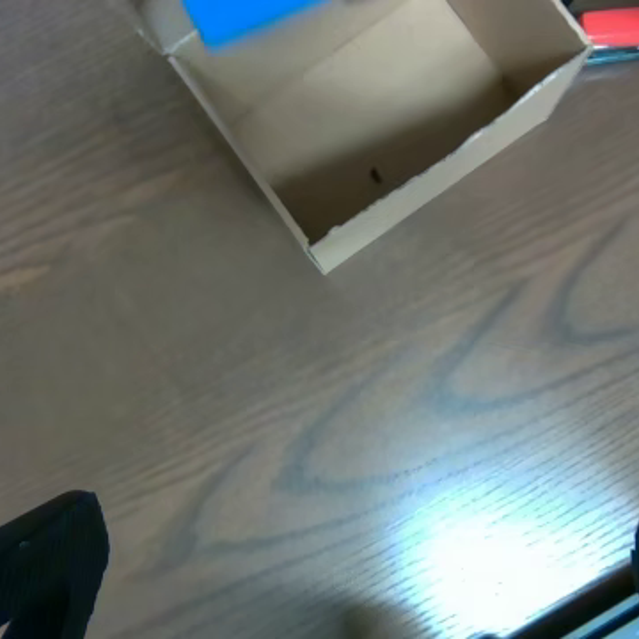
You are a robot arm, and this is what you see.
- To reach the box at x=370, y=98, how far do I go left or right, up or down, forward or back? No need to be exact. Write numbers in words.
- right: zero centimetres, up: three centimetres, forward: thirty-seven centimetres
